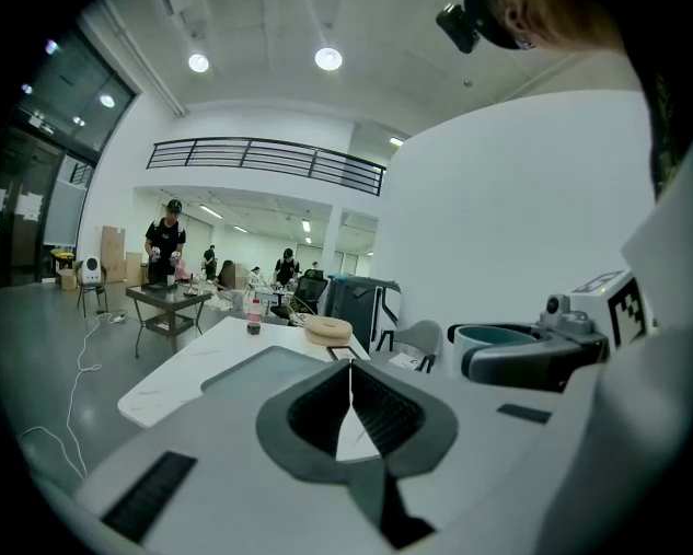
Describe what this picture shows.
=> A fisheye view from a gripper shows a bright, white-walled room with tables, chairs and several people, some of them standing and working, beneath a balcony with a dark railing.
Has the spot at pixel (246, 239) got more than 2 m of space between it and the camera?
=> Yes.
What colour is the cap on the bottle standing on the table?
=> The bottle's cap is red.
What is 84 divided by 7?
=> 84 divided by 7 is 12.
Can you estimate how far the point at (493, 338) is from the spot at pixel (307, 289)? Give it in meters.
=> ~2.49 m
Which is farther away in this picture, the point at (493, 338) or the spot at pixel (377, 172)?
=> The spot at pixel (377, 172) is more distant.
The spot at pixel (245, 171) is how far from the spot at pixel (377, 172)? Give it in meters.
=> I get 2.79 m.
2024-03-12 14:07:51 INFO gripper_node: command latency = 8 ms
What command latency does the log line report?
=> The log line reports a command latency of 8 ms.
